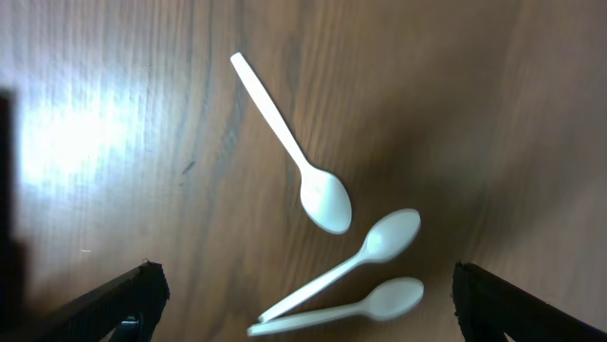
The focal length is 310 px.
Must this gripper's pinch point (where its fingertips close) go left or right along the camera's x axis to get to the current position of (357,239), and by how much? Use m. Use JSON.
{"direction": "right", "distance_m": 0.047}

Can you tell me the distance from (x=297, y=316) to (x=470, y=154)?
0.216m

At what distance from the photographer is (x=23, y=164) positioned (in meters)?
0.212

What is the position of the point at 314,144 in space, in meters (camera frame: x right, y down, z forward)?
(0.007, -0.021, 0.251)

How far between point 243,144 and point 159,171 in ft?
0.214

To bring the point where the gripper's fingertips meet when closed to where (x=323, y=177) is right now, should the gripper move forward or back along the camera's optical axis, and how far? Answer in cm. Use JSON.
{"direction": "forward", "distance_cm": 16.2}

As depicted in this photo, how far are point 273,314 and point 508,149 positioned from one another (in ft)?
0.874

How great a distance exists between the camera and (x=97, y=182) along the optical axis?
0.732ft

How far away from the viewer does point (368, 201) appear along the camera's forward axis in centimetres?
27.0

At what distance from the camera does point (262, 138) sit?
24.2 centimetres

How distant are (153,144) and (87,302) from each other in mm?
177

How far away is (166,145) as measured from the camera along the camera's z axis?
22.8cm

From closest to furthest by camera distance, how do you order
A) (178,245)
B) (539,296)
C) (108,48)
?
(108,48), (178,245), (539,296)

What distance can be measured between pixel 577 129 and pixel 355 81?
23.8 cm

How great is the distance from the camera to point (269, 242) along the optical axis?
25.8cm

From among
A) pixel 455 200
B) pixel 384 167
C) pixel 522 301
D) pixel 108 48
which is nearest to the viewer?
pixel 522 301

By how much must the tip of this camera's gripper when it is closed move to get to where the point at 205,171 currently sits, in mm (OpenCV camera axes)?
(-76, -34, 142)

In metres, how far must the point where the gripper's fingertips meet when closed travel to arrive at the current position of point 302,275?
0.183

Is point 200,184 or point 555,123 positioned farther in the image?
point 555,123

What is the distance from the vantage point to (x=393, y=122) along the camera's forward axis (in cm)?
26.1

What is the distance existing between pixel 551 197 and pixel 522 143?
71 millimetres

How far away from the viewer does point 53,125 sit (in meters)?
0.211

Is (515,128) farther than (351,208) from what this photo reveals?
Yes

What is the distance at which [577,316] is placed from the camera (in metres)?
0.349

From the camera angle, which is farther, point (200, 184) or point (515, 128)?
point (515, 128)

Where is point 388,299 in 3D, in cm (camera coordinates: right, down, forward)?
(7.8, 12.2, 29.1)

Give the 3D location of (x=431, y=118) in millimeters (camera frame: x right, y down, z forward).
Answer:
(109, -46, 268)
